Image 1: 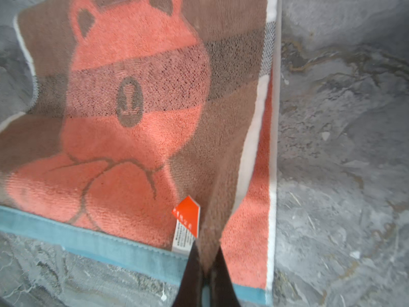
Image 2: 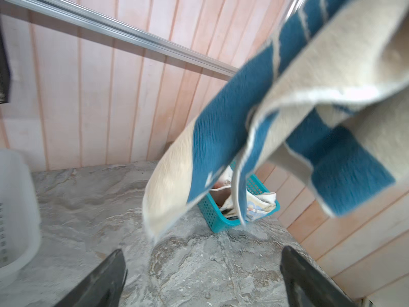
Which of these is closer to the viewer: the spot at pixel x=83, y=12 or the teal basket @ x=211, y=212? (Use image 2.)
the spot at pixel x=83, y=12
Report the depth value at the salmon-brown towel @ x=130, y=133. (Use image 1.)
15.4 centimetres
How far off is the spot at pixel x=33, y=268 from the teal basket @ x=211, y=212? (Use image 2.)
38.8 centimetres
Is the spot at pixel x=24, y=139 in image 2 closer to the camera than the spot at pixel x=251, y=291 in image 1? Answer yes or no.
no
